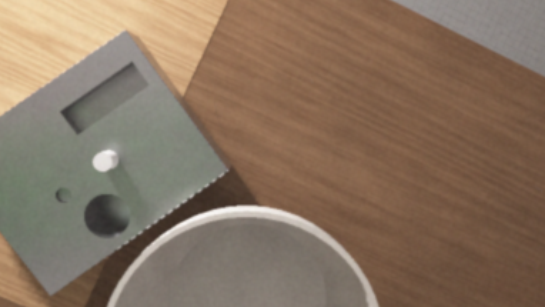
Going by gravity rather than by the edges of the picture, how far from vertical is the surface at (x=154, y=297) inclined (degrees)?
23 deg.

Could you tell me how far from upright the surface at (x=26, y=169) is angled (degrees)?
90 deg.

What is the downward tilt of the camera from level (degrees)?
85 deg.

